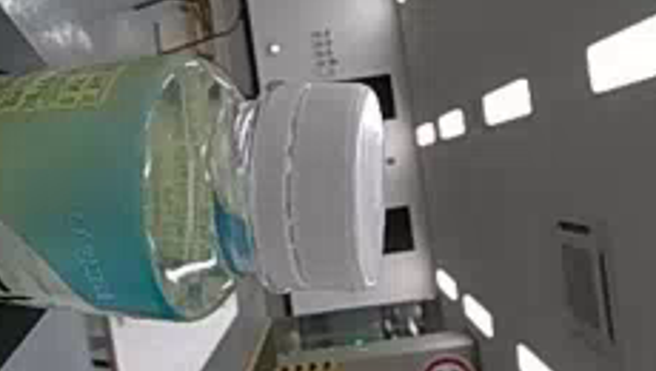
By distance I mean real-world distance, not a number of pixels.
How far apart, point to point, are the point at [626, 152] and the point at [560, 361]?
Approx. 6.8 feet.
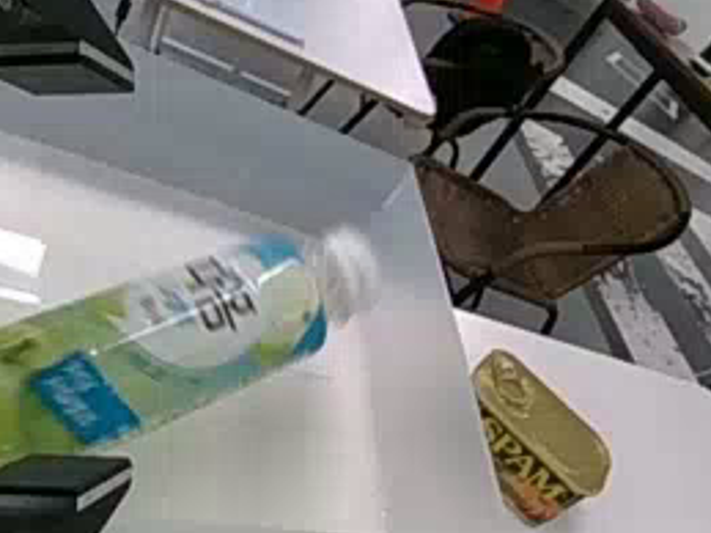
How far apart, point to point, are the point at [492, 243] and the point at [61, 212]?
Approx. 3.9 feet.
